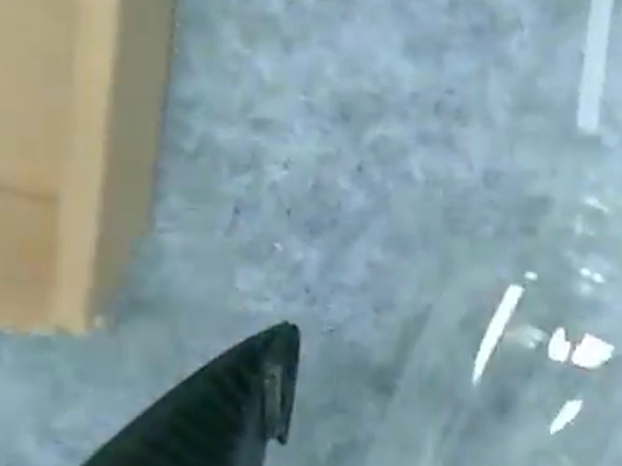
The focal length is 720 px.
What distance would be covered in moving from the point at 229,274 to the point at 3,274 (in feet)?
0.15

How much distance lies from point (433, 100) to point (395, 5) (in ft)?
0.06

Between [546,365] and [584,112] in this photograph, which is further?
[546,365]

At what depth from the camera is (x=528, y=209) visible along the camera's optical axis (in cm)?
14.3

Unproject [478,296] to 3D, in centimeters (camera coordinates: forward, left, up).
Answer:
(15.3, -3.6, -1.4)

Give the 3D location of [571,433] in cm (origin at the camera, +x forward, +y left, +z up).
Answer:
(16.5, -6.1, -4.7)

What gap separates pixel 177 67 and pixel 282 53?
20mm

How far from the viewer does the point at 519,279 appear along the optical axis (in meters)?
0.15

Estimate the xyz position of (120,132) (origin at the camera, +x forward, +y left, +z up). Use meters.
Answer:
(0.108, 0.028, 0.015)

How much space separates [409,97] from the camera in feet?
0.45

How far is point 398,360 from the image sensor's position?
0.529 feet

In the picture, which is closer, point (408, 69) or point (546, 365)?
point (408, 69)

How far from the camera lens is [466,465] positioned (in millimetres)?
171

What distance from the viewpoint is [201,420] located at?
0.10 meters

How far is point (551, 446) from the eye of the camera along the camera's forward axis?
0.17m

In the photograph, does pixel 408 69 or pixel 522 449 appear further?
pixel 522 449

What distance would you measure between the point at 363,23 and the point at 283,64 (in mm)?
17

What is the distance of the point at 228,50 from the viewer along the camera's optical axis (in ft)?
0.45

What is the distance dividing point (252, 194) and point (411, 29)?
0.05 m

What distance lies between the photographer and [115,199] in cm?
11.5
